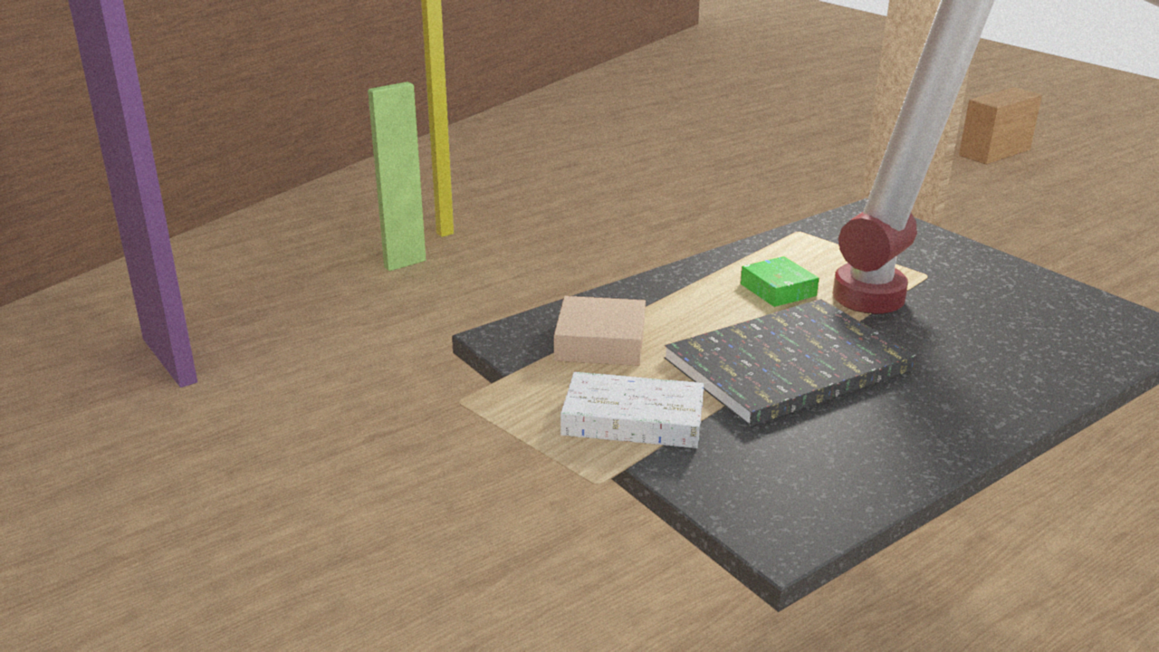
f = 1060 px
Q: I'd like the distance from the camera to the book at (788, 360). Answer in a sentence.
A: Its depth is about 122 cm.
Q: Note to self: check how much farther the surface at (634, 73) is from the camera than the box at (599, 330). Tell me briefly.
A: Around 395 cm deeper.
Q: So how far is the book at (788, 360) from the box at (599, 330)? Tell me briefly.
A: Somewhere around 22 cm.
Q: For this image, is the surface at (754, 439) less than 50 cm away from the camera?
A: No.
